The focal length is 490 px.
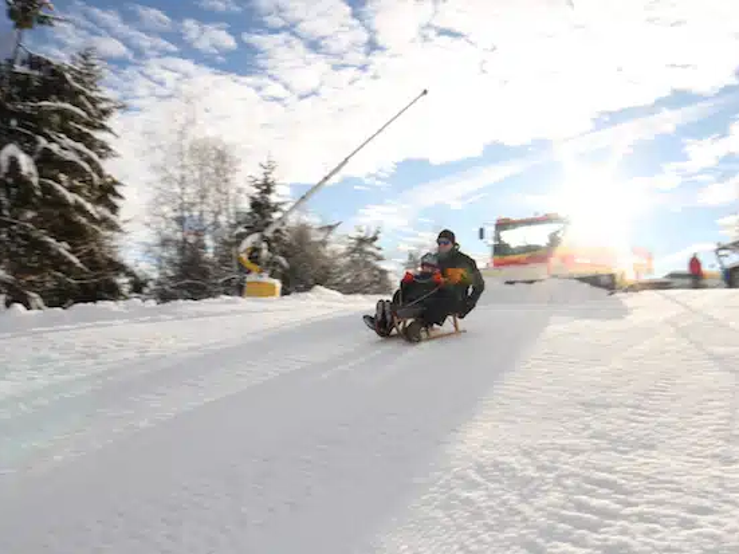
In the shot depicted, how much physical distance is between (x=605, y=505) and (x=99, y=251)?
1408cm

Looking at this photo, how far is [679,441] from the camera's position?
103 inches

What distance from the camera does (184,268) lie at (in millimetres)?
23624

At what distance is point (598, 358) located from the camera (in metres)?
4.58

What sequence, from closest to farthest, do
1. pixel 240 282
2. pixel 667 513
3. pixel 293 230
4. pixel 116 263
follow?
pixel 667 513
pixel 116 263
pixel 240 282
pixel 293 230

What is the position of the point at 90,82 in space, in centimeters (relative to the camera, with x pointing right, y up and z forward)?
(-972, 678, 1721)

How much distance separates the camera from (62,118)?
11.5 meters

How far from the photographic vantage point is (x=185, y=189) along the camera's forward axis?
24.4 metres

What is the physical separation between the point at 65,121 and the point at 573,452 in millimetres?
13101

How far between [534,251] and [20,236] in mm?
12293

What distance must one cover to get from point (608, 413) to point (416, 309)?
3.22m

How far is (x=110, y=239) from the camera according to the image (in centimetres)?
1393

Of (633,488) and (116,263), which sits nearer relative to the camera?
(633,488)

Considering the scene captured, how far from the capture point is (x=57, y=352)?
545 centimetres

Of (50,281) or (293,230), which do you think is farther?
(293,230)

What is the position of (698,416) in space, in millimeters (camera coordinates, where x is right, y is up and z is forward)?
(1989, -844, 2963)

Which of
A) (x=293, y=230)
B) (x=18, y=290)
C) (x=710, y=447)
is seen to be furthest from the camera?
(x=293, y=230)

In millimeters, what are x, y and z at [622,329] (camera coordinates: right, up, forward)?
(3070, -633, 5936)

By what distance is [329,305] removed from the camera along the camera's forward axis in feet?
34.8

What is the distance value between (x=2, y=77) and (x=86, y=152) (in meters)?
2.29

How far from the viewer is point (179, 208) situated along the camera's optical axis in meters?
24.3

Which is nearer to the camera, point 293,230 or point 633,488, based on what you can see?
point 633,488

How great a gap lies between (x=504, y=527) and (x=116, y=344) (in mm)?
5191
